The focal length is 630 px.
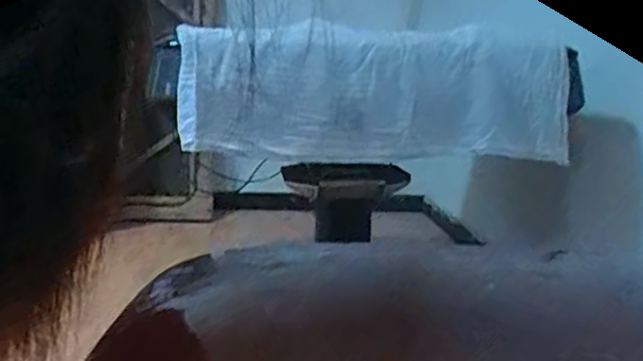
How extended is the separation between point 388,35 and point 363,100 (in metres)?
0.142

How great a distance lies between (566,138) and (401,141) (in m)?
0.313

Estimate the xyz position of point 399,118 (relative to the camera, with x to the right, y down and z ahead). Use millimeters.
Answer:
(153, -122, 1228)

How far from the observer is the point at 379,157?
1271mm

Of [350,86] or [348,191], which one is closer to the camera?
[350,86]

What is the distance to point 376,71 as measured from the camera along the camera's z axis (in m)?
1.237

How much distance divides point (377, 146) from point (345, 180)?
33.1 centimetres

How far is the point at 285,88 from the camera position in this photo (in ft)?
3.974

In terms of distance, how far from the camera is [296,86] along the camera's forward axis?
121.0 cm

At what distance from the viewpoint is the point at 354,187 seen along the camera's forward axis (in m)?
1.560

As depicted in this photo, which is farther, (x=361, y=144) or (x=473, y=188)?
(x=473, y=188)

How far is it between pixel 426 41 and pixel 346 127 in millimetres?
229

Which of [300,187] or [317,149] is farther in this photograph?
[300,187]

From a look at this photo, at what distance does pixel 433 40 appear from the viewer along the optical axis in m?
1.180

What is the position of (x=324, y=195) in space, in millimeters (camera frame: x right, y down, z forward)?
(8, 37, 1596)

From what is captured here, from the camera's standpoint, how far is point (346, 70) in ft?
4.018

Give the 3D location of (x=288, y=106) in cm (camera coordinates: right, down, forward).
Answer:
(-6.4, -14.5, 122.2)

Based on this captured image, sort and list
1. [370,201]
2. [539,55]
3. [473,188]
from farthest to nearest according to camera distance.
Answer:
[473,188], [370,201], [539,55]

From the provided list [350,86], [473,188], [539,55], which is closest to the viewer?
[539,55]

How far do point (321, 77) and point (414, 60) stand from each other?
18.4 cm

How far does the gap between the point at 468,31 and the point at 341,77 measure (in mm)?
254

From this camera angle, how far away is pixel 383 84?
4.058 feet

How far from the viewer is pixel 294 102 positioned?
122.4cm
